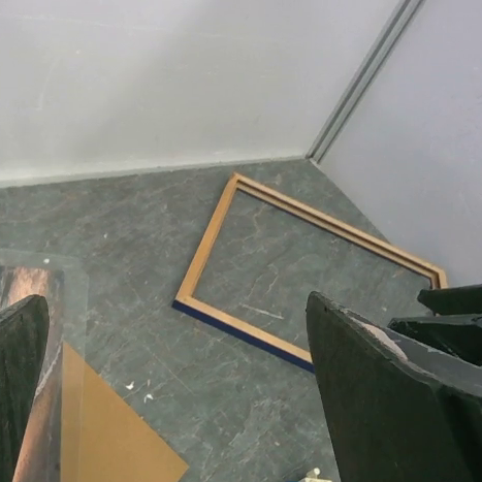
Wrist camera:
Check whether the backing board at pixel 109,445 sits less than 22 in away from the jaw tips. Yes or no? yes
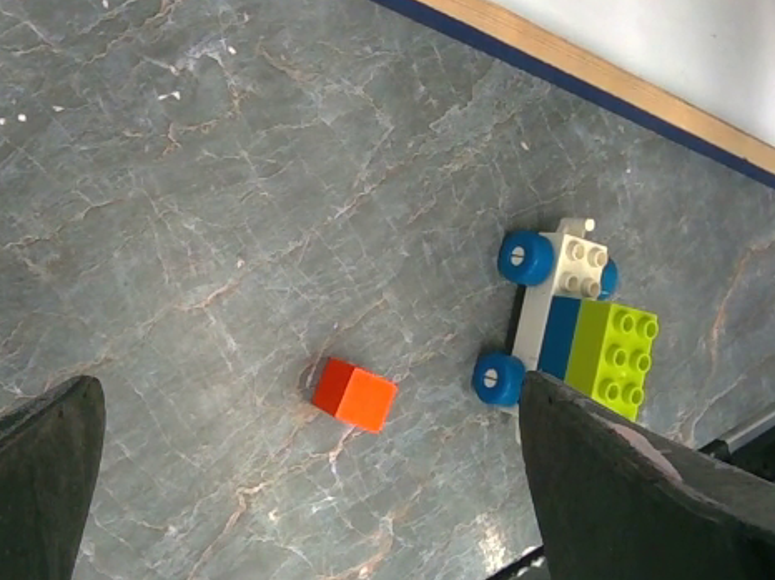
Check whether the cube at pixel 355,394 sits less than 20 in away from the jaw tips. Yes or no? yes
